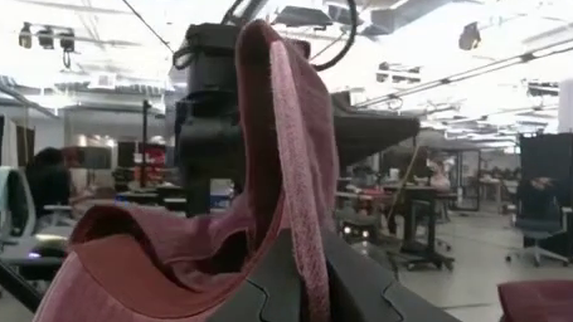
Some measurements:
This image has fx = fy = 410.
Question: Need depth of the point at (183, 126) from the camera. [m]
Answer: 0.379 m.

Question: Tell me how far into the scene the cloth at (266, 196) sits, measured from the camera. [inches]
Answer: Approximately 6.1 in.

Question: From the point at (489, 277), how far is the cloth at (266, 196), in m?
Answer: About 4.928 m.

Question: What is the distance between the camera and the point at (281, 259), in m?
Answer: Approximately 0.084 m.

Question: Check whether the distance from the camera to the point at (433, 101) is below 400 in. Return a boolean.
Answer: true

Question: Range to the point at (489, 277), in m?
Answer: Approximately 4.407 m.

